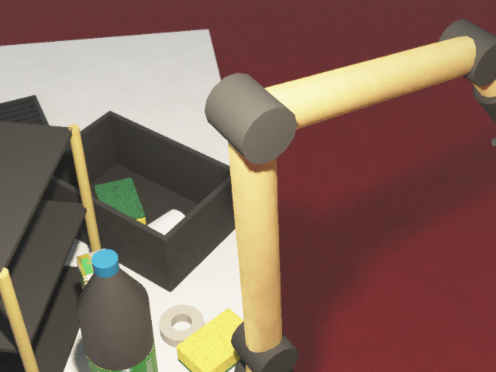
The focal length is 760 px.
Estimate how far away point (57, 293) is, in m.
1.232
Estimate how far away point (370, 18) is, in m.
3.334
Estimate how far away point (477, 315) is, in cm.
211.3
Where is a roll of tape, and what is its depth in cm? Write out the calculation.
Position in the image: (177, 317)
Edge pixels: (161, 337), (196, 308)
Span in pixels = √((196 - 161)² + (337 - 308)²) = 45 px
Real span ≈ 7.1 cm
Depth = focal length × real span / span in pixels = 760 × 7.1 / 45 = 119.9 cm
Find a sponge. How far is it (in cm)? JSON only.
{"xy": [211, 346], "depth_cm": 112.1}
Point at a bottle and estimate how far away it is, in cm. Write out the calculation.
Position in the image: (115, 319)
Edge pixels: (77, 317), (150, 308)
Span in pixels = √((150 - 77)² + (317 - 308)²) = 74 px
Real span ≈ 8.6 cm
Depth = focal length × real span / span in pixels = 760 × 8.6 / 74 = 88.3 cm
